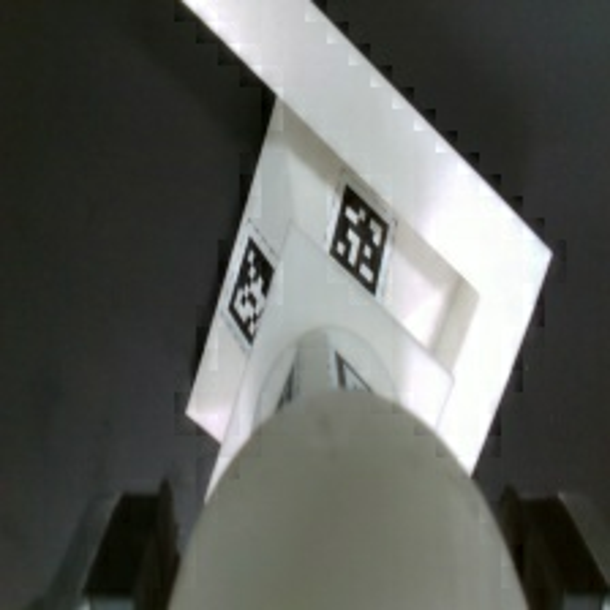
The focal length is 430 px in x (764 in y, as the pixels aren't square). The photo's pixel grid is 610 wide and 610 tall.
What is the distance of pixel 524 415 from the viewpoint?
0.667 feet

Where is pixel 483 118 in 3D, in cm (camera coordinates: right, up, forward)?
(7.4, 4.3, 18.3)

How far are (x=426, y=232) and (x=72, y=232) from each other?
0.145 meters

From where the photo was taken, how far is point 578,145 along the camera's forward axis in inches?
7.33

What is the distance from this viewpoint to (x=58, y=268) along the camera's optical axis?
18.5 cm

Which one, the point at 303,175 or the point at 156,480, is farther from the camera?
the point at 156,480

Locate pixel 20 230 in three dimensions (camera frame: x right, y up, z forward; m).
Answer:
(-0.122, 0.017, 0.182)

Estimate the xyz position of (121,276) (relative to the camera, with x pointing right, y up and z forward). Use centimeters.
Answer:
(-8.1, 0.6, 18.6)

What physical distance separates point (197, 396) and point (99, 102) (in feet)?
0.258

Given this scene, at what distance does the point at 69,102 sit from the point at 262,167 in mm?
80

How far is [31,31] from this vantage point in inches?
6.71

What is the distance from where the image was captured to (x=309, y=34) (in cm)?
14.5

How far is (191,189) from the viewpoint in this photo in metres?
0.182

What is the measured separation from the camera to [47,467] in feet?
0.649

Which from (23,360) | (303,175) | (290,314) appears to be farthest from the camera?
(23,360)

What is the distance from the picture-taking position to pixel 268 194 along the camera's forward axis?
17.0 cm

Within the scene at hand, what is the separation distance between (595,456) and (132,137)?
0.747ft

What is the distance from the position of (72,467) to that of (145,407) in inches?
1.50

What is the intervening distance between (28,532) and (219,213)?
4.94 inches

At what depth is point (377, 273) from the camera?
0.175m

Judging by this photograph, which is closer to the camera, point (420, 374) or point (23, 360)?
point (420, 374)

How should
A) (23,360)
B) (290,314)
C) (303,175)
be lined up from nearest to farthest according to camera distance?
(290,314)
(303,175)
(23,360)
